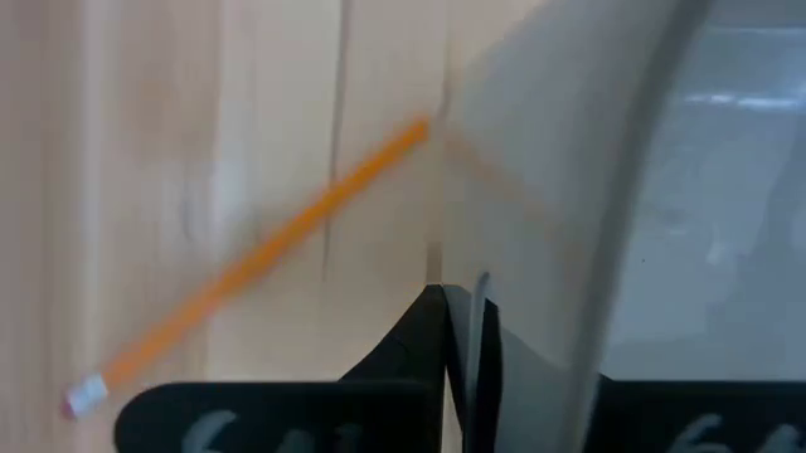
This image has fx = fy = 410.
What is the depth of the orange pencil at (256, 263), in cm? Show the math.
Physical span ≈ 17.6 cm
Endpoints: (64, 412), (427, 131)
Span in pixels = √((427 − 64)² + (412 − 131)²) = 459 px
Distance from the camera = focal length × physical span / span in pixels = 410 × 17.6 / 459 = 15.7 cm
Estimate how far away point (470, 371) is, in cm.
8.0
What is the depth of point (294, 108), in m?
0.16
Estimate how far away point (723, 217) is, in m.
0.19
